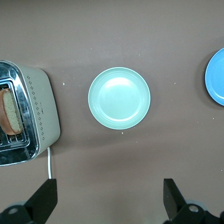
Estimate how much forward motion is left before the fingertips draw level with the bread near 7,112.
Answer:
23.1 centimeters
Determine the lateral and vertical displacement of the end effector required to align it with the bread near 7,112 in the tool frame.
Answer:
24.0 centimeters left; 4.6 centimeters up
